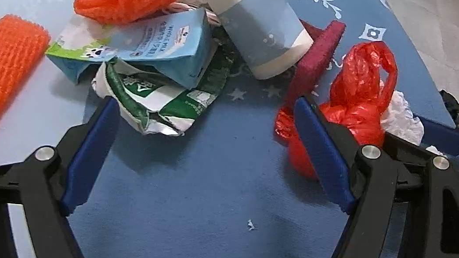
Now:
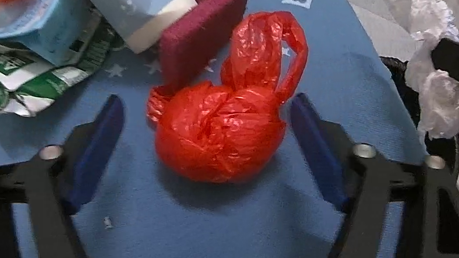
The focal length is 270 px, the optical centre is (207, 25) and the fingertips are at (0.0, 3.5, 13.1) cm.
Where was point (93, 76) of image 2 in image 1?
[217, 99]
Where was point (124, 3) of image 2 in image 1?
[267, 36]
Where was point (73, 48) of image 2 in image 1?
[199, 73]
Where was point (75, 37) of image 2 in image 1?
[204, 64]
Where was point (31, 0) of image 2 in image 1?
[157, 25]
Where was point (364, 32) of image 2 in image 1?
[423, 63]
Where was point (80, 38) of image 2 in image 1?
[202, 64]
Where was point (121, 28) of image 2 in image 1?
[257, 57]
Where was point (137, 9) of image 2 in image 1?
[277, 42]
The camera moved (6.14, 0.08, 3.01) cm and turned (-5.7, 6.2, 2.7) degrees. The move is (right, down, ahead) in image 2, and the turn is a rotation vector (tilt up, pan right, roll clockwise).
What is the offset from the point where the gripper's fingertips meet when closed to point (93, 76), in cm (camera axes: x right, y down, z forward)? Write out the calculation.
Match in image 1: (217, 99)
Lens distortion: too large to triangulate
Depth by eye ≈ 15.9 cm
Right of the camera ≈ -7.2 cm
Down from the camera ≈ 3.3 cm
Offset = (right, down, depth) - fingertips = (-7.2, 3.3, 15.9) - (0.0, 3.5, 13.1) = (-7.2, -0.2, 2.8) cm
Is that point where the fingertips would close? no
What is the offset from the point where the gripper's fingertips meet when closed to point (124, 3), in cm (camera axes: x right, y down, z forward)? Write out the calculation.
Match in image 1: (267, 36)
Lens distortion: small
Corrected for the turn = (267, 36) rotated by (5.7, -6.2, -2.7) degrees = (237, 7)
Disparity in x = 237 - 124 = 113 px
Pixels from centre = 237 - 207 = 30 px
Depth = (focal length × move right - pixels from centre × move ahead) / disparity = (270 × 6.14 - 30 × 3.01) / 113 = (1657.8 - 90.3) / 113 = 1567.5 / 113 = 13.9 cm
Right of the camera = (x - centre x) × depth / focal length = (124 - 207) × 13.9 / 270 = -4.3 cm
Down from the camera = (y - centre y) × depth / focal length = (3 - 25) × 13.9 / 270 = -1.1 cm
Offset = (right, down, depth) - fingertips = (-4.3, -1.1, 13.9) - (0.0, 3.5, 13.1) = (-4.3, -4.6, 0.8) cm
Is that point where the fingertips would close? no
